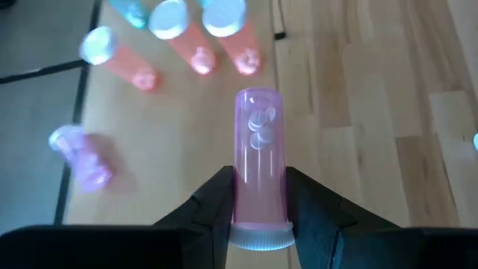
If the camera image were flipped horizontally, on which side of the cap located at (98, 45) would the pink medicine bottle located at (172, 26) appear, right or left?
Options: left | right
left
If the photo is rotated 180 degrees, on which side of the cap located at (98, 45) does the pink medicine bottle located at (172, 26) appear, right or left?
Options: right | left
left
